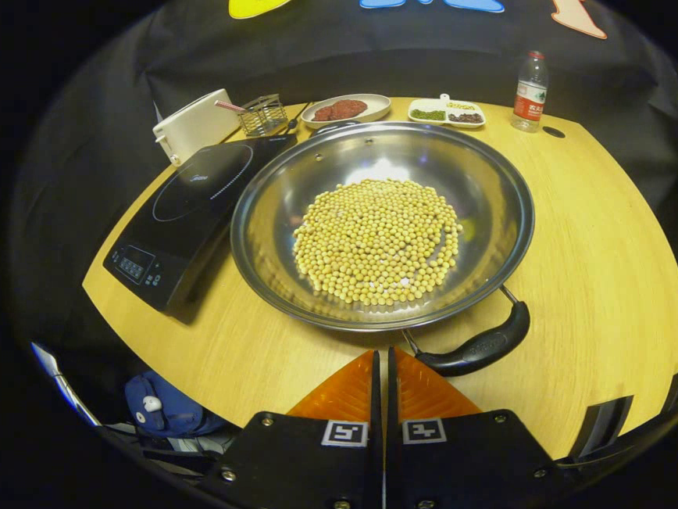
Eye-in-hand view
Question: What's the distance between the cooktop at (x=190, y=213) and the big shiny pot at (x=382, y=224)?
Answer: 0.255 meters

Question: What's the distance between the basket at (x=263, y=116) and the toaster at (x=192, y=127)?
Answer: 0.184 meters

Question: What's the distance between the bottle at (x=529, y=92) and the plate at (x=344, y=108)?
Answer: 0.400 meters

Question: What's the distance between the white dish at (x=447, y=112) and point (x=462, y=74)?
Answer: 0.171 meters

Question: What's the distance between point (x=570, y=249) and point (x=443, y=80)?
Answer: 0.560 meters

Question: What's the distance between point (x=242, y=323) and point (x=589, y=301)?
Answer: 0.354 meters

